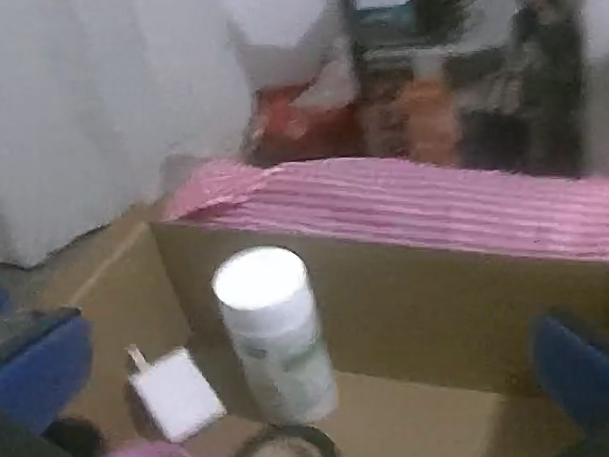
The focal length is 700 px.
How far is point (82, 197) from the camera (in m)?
1.421
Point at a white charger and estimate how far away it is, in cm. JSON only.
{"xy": [178, 394], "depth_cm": 38.1}
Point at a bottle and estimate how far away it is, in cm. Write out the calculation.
Location: (280, 338)
Edges: (233, 350), (320, 323)
Size in pixels = sqrt((320 - 233)^2 + (350 - 323)^2) = 91 px
Actual size ≈ 4.8 cm
Depth = focal length * actual size / size in pixels = 700 * 4.8 / 91 = 36.9 cm
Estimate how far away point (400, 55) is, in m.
1.177
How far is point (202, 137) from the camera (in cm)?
160.9
